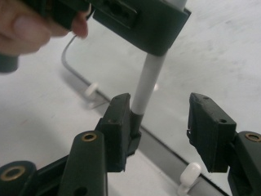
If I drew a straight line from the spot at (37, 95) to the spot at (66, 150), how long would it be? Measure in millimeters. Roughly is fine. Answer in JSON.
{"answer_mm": 127}
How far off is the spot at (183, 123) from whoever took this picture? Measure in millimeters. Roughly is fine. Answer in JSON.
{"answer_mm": 183}
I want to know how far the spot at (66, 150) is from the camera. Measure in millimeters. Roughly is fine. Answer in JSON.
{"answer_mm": 215}
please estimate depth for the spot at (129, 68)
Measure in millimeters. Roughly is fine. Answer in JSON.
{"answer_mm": 243}
